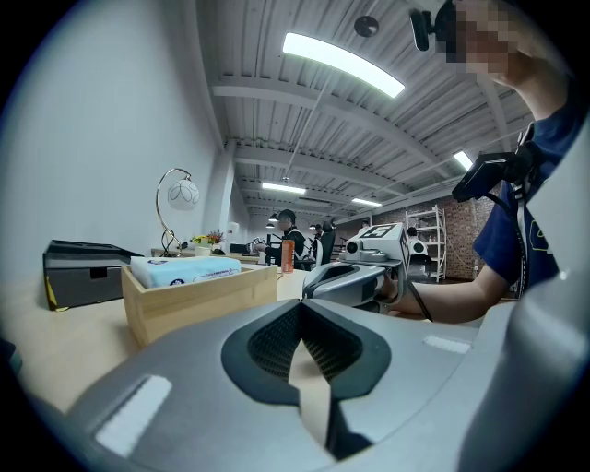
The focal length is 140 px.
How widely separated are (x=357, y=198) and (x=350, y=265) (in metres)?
4.99

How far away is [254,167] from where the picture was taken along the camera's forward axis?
3.74m

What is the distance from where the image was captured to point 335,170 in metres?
3.34

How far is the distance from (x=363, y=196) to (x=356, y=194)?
28.7 cm

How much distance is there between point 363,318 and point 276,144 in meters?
3.54

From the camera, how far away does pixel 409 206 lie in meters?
4.09

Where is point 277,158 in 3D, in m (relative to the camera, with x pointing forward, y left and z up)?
(3.016, 0.468, 1.788)

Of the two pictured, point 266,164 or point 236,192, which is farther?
point 236,192

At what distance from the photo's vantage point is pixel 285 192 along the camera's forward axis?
472.4 centimetres

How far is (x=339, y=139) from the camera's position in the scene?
2553mm

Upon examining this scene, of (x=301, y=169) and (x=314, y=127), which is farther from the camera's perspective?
(x=301, y=169)

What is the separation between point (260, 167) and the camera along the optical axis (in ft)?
12.29

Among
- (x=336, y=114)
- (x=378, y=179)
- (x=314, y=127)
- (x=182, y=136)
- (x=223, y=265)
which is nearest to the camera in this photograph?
(x=223, y=265)

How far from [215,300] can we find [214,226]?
284.1 centimetres

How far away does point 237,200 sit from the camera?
14.799 feet

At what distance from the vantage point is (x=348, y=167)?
3.43 m

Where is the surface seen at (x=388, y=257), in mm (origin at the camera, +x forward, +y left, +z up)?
(183, -135, -35)

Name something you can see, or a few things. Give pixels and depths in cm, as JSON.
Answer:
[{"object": "tissue pack", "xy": [183, 268], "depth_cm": 12.7}, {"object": "box wall", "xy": [199, 300], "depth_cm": 11.8}]
